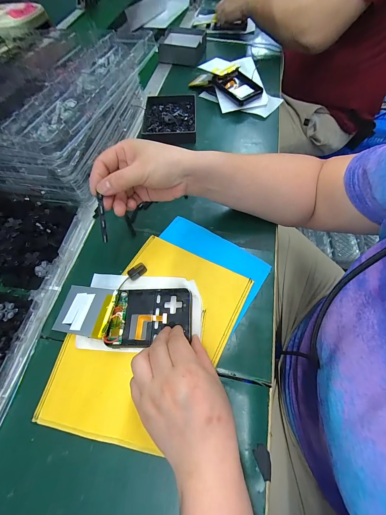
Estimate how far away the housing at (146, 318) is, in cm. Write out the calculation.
Edge pixels: (102, 330), (190, 328)
Real span ~ 11.3 cm
Span in the image = sqrt((190 - 102)**2 + (330 - 328)**2) = 88 px
Focal length ~ 230 px
Distance from the camera = focal length * real span / span in the image = 230 * 11.3 / 88 = 29.5 cm
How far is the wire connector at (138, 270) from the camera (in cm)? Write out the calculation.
Edge pixels: (127, 278), (145, 266)
Real span ~ 3.1 cm
Span in the image = sqrt((145 - 127)**2 + (278 - 266)**2) = 22 px
Distance from the camera = focal length * real span / span in the image = 230 * 3.1 / 22 = 32.4 cm
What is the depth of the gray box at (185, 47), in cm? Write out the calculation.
Edge pixels: (158, 47), (206, 47)
Real span ~ 13.7 cm
Span in the image = 206 - 158 = 48 px
Distance from the camera = focal length * real span / span in the image = 230 * 13.7 / 48 = 65.6 cm
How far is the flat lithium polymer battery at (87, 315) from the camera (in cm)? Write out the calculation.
Edge pixels: (92, 287), (75, 334)
Real span ~ 6.5 cm
Span in the image = sqrt((92 - 75)**2 + (334 - 287)**2) = 50 px
Distance from the camera = focal length * real span / span in the image = 230 * 6.5 / 50 = 29.9 cm
